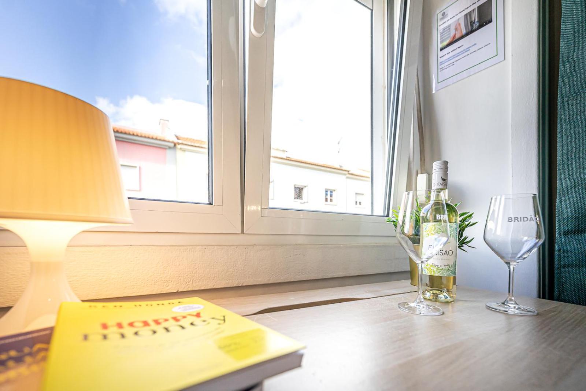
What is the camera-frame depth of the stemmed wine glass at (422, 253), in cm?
66.7
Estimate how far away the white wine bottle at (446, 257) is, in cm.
76.9
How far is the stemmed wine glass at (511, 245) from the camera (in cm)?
70.3
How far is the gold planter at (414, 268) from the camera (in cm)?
97.9
